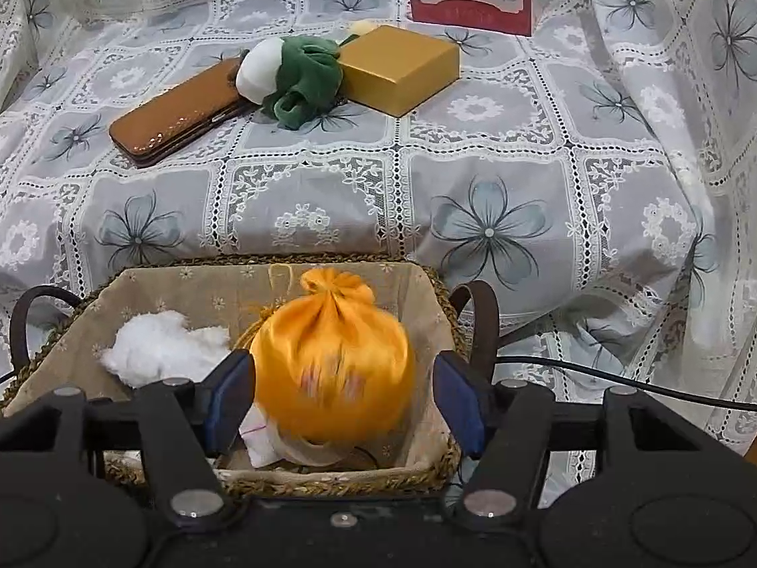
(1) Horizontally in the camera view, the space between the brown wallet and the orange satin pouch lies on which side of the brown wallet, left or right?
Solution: right
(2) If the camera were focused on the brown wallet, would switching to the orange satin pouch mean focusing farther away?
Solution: no
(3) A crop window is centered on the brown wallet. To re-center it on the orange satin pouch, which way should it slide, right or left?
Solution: right
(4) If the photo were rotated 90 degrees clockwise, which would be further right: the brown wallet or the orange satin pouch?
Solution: the brown wallet
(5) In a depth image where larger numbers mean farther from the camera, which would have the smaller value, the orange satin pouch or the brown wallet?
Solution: the orange satin pouch
